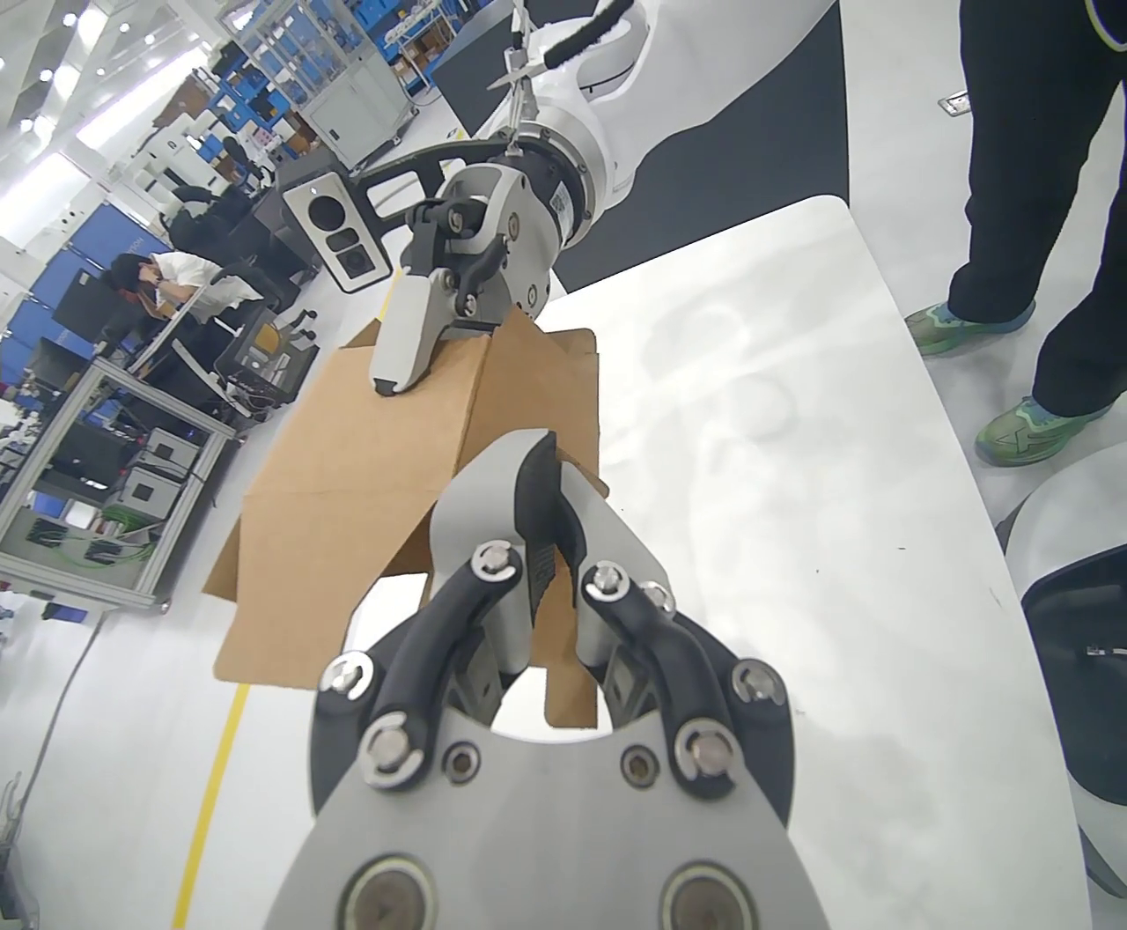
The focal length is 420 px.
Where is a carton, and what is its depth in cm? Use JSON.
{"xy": [354, 460], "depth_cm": 15.2}
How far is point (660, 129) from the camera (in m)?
0.233
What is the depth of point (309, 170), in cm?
20.3
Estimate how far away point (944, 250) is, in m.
1.021
